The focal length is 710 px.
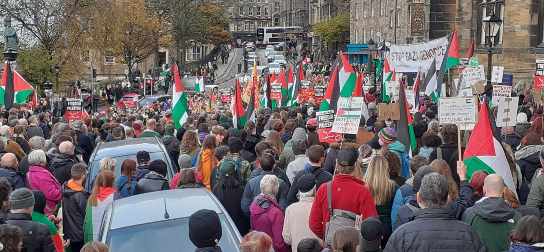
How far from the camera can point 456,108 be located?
9.10 metres

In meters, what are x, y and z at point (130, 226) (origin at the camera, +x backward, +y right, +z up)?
(-6.03, -1.20, -0.85)

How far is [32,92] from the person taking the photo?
20.3 metres

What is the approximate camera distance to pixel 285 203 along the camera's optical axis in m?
8.01

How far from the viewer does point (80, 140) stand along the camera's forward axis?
1308 cm

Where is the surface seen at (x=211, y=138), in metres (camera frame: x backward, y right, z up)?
(-9.68, -0.82, -0.17)

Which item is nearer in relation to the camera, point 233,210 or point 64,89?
point 233,210

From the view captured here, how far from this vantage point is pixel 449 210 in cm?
488

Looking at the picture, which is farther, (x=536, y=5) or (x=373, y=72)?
(x=373, y=72)

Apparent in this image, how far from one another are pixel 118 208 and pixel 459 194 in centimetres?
325

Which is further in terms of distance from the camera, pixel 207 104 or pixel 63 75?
pixel 63 75

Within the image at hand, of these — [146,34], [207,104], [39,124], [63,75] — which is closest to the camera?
[39,124]

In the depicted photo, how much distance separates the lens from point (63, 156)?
1024 cm

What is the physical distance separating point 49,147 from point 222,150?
3.48 m

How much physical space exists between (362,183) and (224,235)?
54.4 inches

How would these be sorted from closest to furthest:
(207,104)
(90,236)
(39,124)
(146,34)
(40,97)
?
(90,236) < (39,124) < (207,104) < (40,97) < (146,34)

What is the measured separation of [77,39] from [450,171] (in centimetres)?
4270

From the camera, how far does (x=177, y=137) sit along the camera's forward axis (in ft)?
43.4

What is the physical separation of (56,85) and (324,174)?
38190 mm

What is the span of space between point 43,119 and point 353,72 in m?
7.61

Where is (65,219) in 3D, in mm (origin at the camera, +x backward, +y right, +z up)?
(-8379, -2434, -1106)

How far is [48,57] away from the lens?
4376 cm

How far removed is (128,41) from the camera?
179ft
